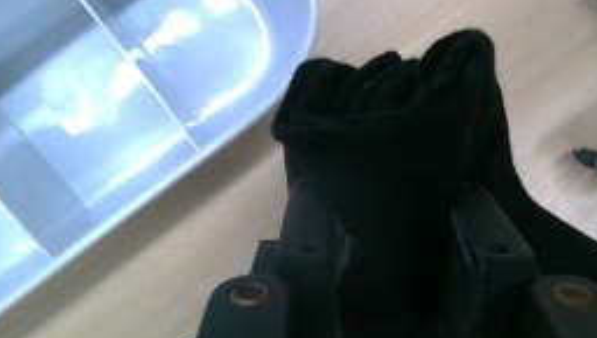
At what distance from the camera does the black sock at (402, 252) appear? Report lengths in mm. Roughly is fine.
90 mm

At what distance from the camera does the surface at (10, 199) appear? Report lengths in mm. Roughly is fine.
177 mm

At what distance from the camera does the surface at (171, 308) appear? Report lengths in mm. Roughly is fine.
237 mm

At what distance from the camera does the surface at (120, 194) appear? Report lengths in mm. Roughly is fine.
223 mm

At what distance from the camera does the surface at (502, 17) appear? Report lengths in mm. Roughly is fine.
241 mm

At what distance from the camera does the surface at (96, 150) appear? Report lengths in mm. Roughly is fine.
223 mm

Can you tell how far the surface at (390, 278) is from the camera? Report lengths in mm. Roughly is fine.
92 mm

